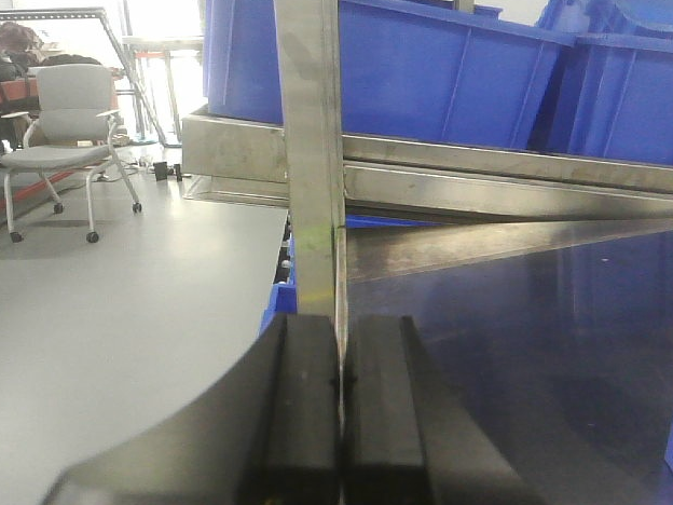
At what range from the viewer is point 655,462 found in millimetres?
284

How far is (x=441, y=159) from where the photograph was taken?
0.640 m

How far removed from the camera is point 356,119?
694 mm

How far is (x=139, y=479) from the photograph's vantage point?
61 mm

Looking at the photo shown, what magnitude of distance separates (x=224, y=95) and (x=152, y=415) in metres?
0.986

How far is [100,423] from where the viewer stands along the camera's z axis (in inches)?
52.49

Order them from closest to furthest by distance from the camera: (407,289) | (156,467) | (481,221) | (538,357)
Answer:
(156,467) < (538,357) < (407,289) < (481,221)

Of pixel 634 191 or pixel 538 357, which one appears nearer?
pixel 538 357

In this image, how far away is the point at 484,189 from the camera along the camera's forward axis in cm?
62.2

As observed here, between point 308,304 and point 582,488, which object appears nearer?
point 582,488

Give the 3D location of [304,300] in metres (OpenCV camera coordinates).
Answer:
(-0.038, 0.057, 0.640)

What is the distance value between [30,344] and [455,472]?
6.202ft

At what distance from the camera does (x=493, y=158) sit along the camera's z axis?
2.115 feet

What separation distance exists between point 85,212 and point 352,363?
10.189 ft

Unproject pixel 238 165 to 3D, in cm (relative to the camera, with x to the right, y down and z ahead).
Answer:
(-11.6, -10.3, 63.3)

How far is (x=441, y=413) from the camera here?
0.084 meters

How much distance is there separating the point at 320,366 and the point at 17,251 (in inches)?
106.08

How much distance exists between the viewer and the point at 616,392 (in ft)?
1.105

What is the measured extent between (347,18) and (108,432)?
44.51 inches

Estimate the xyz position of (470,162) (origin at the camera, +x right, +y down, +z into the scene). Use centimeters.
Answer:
(16.1, -10.8, 64.5)

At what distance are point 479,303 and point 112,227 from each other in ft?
8.255

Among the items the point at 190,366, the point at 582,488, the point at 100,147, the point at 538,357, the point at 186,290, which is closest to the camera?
the point at 582,488

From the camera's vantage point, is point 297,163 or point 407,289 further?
point 297,163
